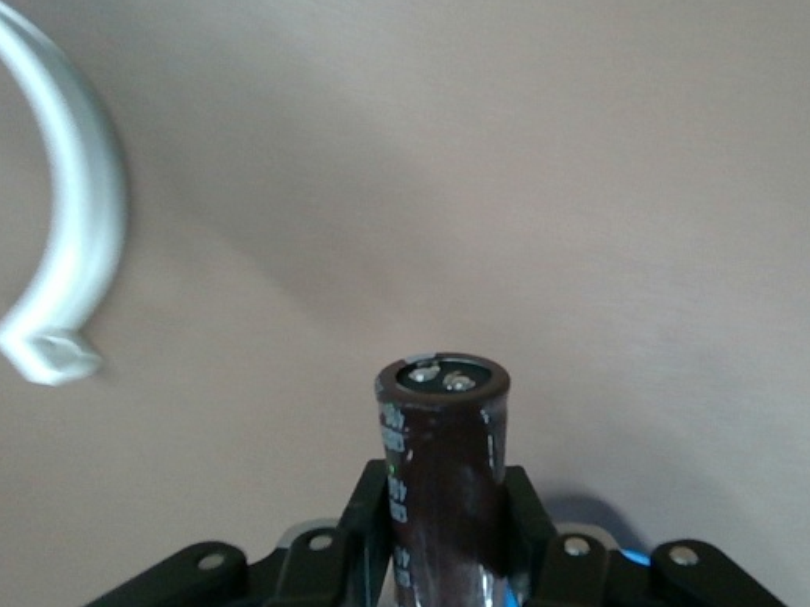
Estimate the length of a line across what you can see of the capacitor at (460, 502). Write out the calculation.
Physical size ≈ 2.7 cm
Opposite edges: (388, 502), (507, 502)
Apparent size = 507 − 388 = 119 px
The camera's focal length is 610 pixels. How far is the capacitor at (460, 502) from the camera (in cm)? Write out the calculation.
Depth = focal length × physical size ÷ apparent size = 610 × 2.7 ÷ 119 = 13.8 cm
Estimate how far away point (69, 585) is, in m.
0.285
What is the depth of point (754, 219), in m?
0.258
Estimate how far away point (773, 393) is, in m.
0.276
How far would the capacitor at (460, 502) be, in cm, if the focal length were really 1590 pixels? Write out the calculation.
Depth = focal length × physical size ÷ apparent size = 1590 × 2.7 ÷ 119 = 36.1 cm
